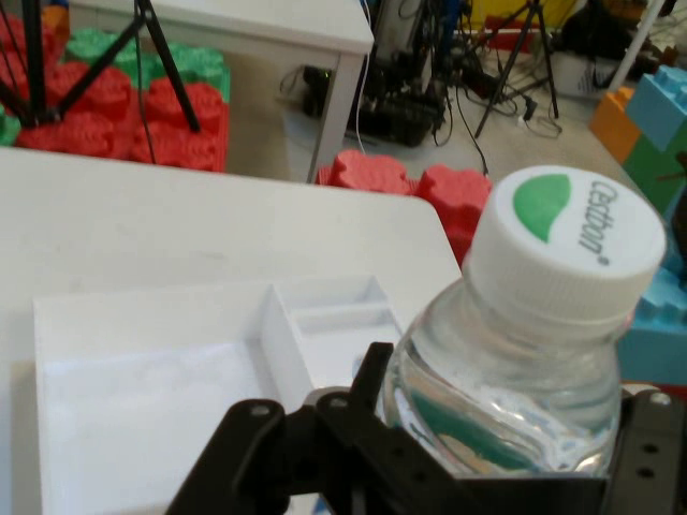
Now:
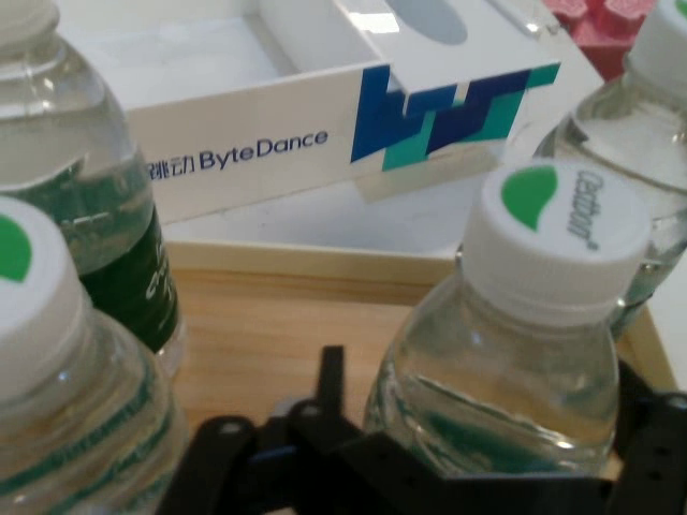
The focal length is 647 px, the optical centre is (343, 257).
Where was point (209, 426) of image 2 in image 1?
on the gripper
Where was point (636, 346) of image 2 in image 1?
out of view
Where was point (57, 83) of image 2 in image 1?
out of view
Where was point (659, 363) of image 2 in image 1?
out of view
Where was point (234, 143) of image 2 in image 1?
out of view
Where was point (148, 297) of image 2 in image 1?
out of view
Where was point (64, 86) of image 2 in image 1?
out of view
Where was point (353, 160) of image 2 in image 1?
out of view
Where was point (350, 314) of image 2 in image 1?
out of view
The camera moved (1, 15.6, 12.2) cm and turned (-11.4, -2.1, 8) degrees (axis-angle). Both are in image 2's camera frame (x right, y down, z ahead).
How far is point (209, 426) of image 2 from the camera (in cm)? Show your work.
Match in image 1: it moves with the camera, so can't triangulate
Estimated depth ≈ 13.0 cm
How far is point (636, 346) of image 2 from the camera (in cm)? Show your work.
Match in image 1: out of view, so can't triangulate
Estimated depth ≈ 32.9 cm
